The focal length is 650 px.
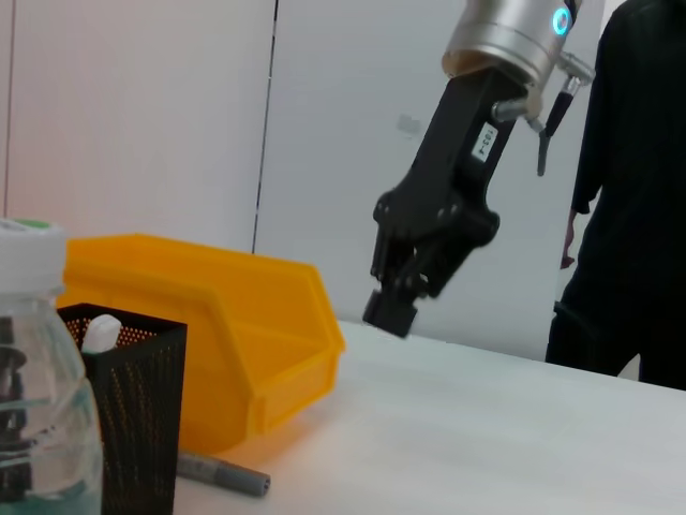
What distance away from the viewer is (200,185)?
77.1 centimetres

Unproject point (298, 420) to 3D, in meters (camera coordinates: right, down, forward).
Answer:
(-0.030, 0.127, 0.519)

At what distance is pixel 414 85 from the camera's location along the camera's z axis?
819 millimetres

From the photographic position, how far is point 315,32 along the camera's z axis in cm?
85.4

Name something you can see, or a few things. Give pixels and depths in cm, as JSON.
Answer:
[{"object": "knife", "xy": [220, 473], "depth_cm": 40.1}, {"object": "holder", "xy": [130, 398], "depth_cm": 31.4}]

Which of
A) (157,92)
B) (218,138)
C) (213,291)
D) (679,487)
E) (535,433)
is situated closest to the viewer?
(213,291)

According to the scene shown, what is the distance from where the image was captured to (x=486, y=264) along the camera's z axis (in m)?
0.812

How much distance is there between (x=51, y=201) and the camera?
0.569 metres

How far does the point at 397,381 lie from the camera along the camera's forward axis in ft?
2.093

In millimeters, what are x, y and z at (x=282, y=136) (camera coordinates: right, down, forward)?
(-72, -167, 881)

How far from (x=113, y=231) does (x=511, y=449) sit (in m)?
0.419

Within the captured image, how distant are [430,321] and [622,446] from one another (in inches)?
12.86

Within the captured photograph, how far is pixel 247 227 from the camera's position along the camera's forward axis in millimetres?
889

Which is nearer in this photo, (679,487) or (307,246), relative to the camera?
(679,487)

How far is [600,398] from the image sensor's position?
657mm

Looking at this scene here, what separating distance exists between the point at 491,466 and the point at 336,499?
13.4cm

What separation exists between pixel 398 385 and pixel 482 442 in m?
0.127

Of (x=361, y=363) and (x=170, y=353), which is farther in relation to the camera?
(x=361, y=363)
